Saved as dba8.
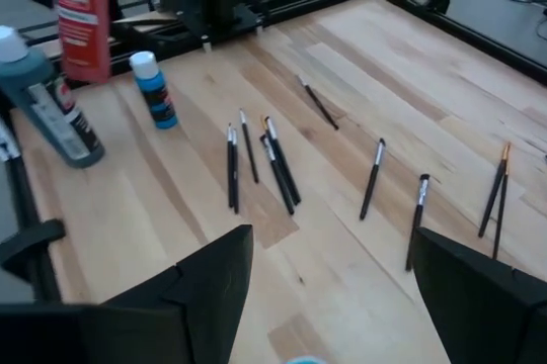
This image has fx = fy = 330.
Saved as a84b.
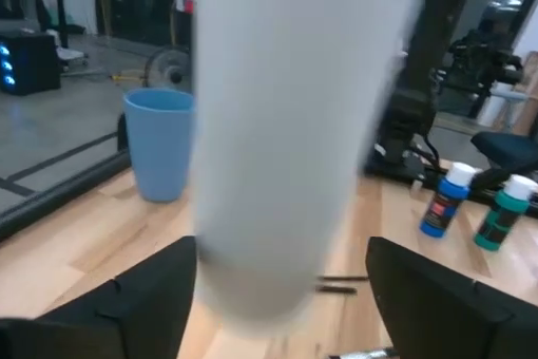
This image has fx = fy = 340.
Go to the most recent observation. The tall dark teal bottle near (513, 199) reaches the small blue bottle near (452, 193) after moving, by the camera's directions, 2.8 inches left, 0.3 inches up and 0.4 inches forward.
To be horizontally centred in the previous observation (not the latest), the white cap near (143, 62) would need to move right.
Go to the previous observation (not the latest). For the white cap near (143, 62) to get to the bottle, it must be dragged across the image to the left.
